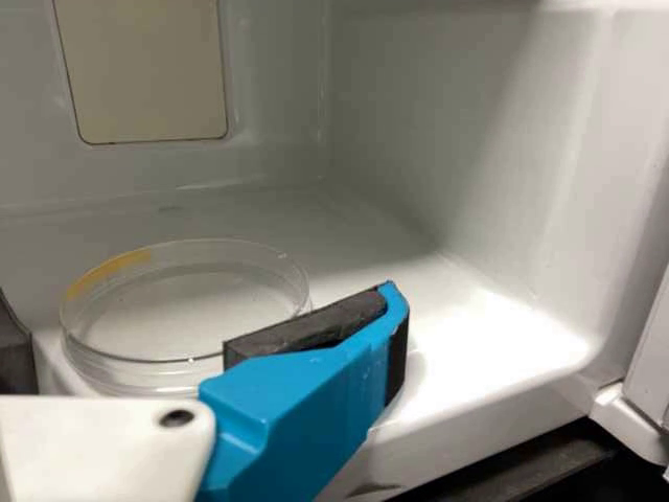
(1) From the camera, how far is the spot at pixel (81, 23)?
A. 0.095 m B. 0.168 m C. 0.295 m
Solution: C. 0.295 m
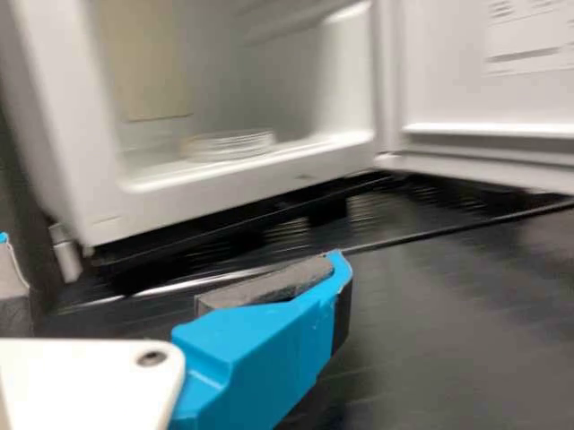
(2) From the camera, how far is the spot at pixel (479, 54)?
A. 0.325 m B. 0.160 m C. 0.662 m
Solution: A. 0.325 m
